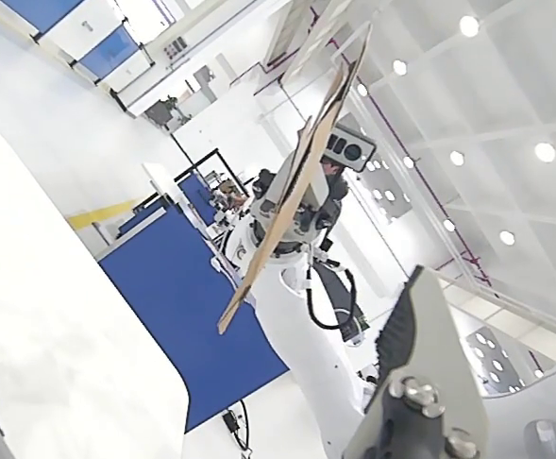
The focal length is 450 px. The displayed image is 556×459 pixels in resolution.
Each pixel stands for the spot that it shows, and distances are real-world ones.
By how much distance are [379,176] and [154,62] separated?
12.105 ft

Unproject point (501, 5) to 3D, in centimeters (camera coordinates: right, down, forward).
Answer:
(196.1, -199.0, 450.1)

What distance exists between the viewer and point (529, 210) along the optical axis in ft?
19.66

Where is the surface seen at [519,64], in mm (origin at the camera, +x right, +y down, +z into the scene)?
(2218, -1531, 4752)

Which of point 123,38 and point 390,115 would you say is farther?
point 390,115

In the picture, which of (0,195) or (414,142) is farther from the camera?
(414,142)

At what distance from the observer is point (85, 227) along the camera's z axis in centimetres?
288.7

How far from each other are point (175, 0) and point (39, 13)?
2307 millimetres

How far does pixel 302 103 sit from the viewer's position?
7143 mm

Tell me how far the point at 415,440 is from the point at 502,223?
7111 mm

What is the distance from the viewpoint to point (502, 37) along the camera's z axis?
4720mm

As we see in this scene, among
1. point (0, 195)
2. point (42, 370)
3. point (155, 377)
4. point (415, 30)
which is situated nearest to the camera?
point (42, 370)

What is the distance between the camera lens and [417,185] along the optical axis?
7288mm

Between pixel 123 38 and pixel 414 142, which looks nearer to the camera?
pixel 123 38

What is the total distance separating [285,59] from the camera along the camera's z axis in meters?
7.17

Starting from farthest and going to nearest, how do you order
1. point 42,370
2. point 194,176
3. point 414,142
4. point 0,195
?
point 414,142
point 194,176
point 0,195
point 42,370

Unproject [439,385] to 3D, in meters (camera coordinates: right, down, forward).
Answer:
(0.031, 0.031, 0.095)

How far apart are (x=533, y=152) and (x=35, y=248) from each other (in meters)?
5.67

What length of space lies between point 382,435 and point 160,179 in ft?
8.19

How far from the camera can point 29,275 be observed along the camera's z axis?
523 mm

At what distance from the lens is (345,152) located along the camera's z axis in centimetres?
51.6

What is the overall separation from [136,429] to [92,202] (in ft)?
10.27

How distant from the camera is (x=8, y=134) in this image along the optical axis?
263.0 cm
